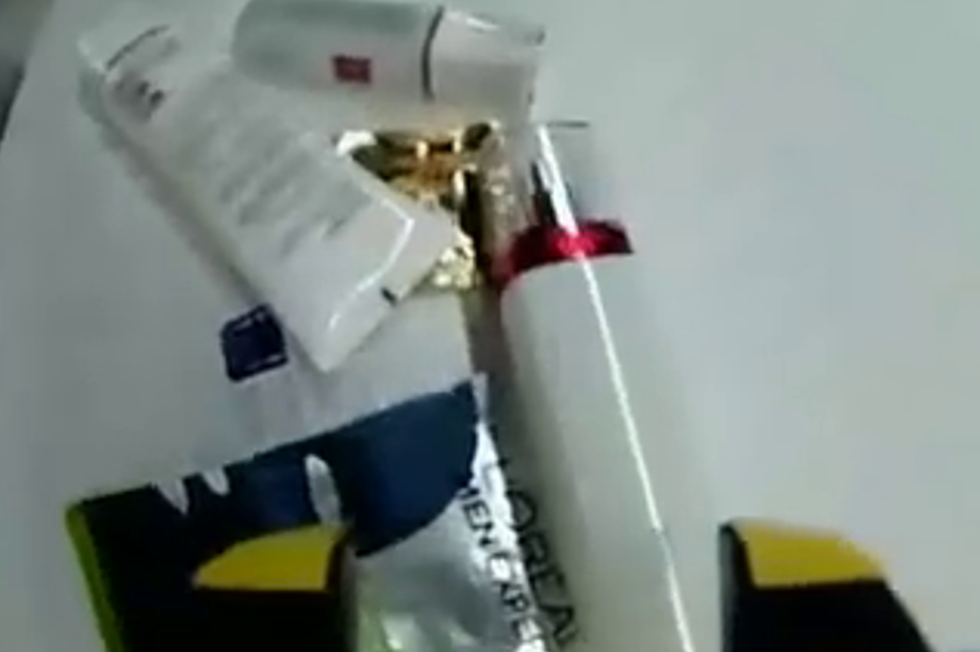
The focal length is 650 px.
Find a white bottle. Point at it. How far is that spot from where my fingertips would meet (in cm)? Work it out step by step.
Where the fingertips would meet: at (598, 506), depth: about 12.8 cm
White bottle: at (629, 520), depth: about 15.2 cm
Ahead = object depth - fingertip depth = 15.2 - 12.8 = 2.4 cm
Right of the fingertips: about 1.0 cm
Down from the fingertips: about 1.5 cm
Distance = sqrt(ahead^2 + right^2 + down^2) = sqrt(2.4^2 + 1.0^2 + 1.5^2) = 3.0 cm
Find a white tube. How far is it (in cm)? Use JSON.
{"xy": [258, 190], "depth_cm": 19.3}
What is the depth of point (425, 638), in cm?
15.5
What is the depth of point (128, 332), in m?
0.190
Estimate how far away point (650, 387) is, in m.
0.171
